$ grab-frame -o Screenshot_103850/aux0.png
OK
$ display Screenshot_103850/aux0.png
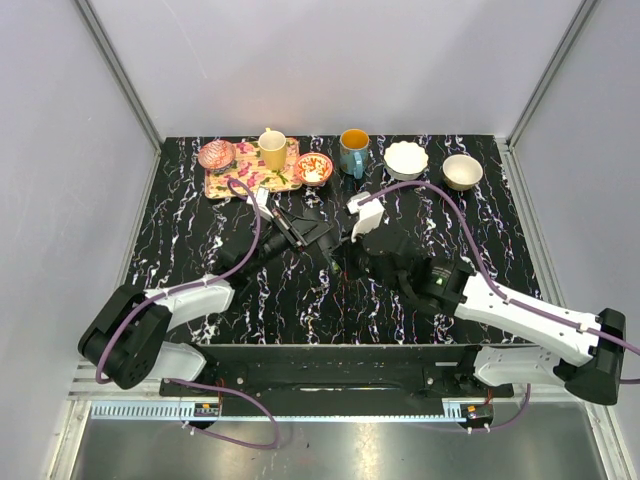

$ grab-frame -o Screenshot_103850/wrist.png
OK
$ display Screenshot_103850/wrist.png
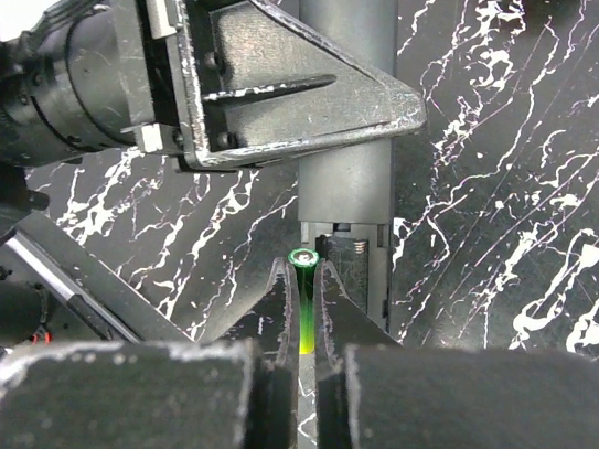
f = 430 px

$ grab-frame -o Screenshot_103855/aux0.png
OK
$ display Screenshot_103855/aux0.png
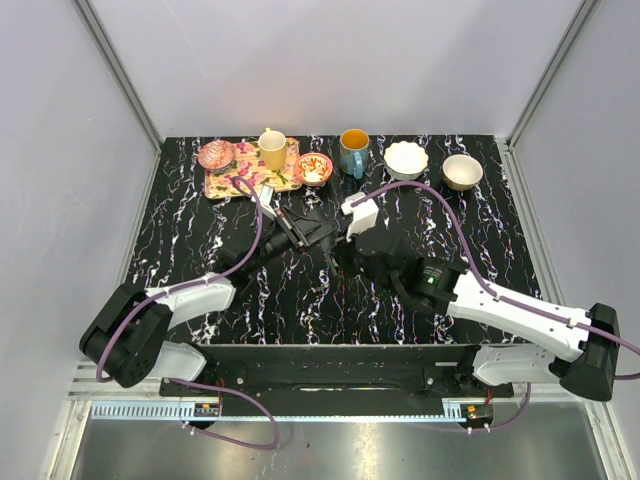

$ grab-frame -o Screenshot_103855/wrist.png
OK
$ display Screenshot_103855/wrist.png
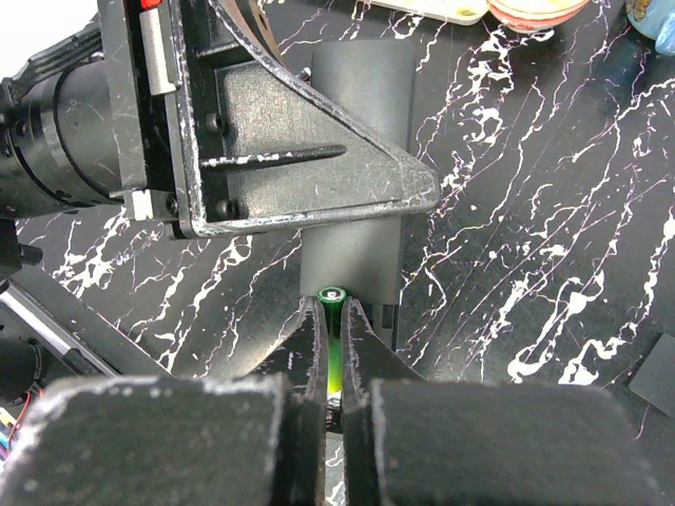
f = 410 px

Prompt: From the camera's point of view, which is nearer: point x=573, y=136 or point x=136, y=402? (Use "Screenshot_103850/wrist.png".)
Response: Looks like point x=136, y=402.

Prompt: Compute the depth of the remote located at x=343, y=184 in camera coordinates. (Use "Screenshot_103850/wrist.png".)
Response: Looks like 16.6 cm.

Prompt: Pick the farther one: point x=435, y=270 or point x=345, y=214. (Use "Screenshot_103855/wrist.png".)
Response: Point x=435, y=270 is farther.

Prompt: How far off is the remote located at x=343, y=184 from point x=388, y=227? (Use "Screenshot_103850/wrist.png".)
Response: About 2.4 cm.

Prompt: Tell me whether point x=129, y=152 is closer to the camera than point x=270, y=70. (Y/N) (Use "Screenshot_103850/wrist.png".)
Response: N

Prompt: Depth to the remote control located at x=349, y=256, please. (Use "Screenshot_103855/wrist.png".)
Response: Roughly 15.0 cm.

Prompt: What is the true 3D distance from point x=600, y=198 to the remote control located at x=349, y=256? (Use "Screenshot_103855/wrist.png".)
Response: About 32.6 cm.

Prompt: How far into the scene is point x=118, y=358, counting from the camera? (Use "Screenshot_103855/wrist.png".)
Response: 41.7 cm.

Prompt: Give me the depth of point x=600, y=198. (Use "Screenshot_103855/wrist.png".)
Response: Close to 37.2 cm.

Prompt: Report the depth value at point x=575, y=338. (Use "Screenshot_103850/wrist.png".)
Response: Looks like 32.9 cm.

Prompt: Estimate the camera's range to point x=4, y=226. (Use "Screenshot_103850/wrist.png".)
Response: It's about 23.4 cm away.

